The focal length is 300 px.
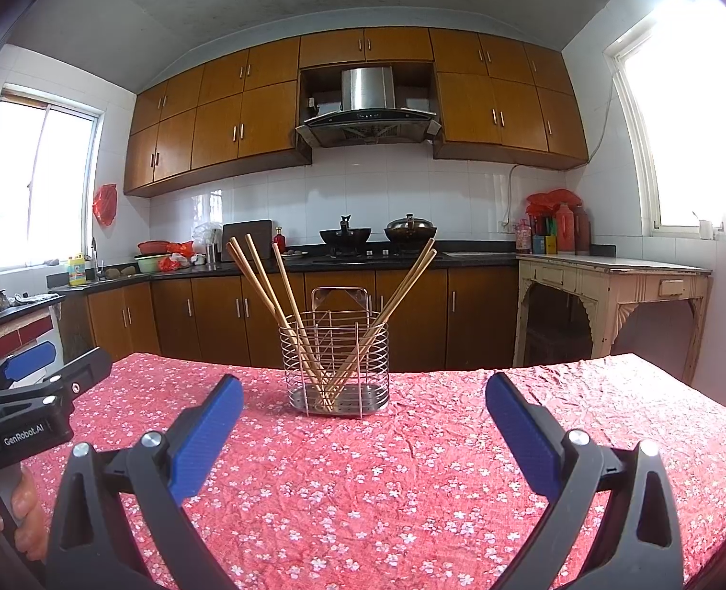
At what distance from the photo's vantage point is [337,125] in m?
1.530

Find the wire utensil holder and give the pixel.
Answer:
[336,361]

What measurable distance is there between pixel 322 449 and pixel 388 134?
1910 mm

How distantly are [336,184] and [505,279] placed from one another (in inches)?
51.11

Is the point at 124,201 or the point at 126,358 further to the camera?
the point at 124,201

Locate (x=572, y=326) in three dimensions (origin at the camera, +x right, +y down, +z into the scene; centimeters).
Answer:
(106.0, 15.9, 121.5)

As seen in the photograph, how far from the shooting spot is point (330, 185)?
78.37 inches

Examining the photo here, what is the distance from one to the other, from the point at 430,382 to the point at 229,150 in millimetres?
1892

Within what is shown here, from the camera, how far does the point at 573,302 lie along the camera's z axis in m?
1.396

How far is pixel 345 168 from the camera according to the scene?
1964 millimetres

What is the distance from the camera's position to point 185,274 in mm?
1587

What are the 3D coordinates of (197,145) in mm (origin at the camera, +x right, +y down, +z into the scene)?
(-1174, -1054, 1645)

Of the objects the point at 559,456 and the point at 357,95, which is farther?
the point at 357,95

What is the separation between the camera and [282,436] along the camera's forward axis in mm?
332

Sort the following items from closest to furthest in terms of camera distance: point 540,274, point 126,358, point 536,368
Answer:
point 536,368 → point 126,358 → point 540,274

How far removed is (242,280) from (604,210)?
7.662 feet

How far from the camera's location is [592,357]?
28.81 inches

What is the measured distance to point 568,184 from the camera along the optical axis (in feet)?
5.846
